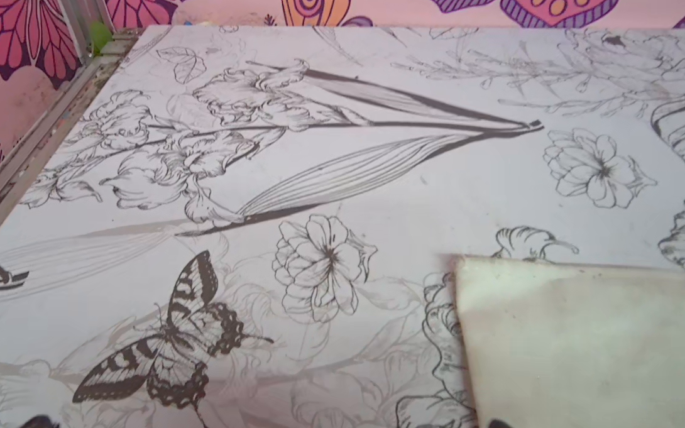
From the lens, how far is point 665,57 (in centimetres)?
36.8

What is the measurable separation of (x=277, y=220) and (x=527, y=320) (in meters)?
0.13

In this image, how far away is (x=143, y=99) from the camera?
31.3 cm

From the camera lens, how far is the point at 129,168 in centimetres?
26.5

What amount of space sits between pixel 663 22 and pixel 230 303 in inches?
17.86

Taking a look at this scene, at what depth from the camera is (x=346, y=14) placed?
0.42 m

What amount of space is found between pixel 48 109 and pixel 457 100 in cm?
37.1

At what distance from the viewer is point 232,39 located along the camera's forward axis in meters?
0.38

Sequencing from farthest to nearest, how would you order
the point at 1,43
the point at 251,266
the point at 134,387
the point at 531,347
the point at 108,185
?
the point at 1,43 > the point at 108,185 > the point at 251,266 > the point at 531,347 > the point at 134,387

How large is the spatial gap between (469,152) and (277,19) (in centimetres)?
25.1

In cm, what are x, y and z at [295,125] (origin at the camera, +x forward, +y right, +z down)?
(30.0, -3.6, -6.0)

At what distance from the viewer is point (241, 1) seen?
41.2 centimetres

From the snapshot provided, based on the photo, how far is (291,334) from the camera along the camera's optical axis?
20.0 centimetres

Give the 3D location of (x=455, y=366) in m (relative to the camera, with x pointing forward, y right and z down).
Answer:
(0.197, 0.047, 0.062)

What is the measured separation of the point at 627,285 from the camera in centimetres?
21.8

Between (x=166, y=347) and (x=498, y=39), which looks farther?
(x=498, y=39)

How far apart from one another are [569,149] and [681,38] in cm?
17.9

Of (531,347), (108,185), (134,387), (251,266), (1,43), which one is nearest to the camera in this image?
(134,387)

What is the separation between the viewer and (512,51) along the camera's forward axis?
371 mm

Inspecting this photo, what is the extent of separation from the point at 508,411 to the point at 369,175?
14.0cm

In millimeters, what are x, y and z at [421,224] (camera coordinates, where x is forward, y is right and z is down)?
(248, 41, 5)

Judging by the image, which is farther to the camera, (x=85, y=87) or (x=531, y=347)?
(x=85, y=87)

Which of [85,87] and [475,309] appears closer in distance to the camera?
[475,309]
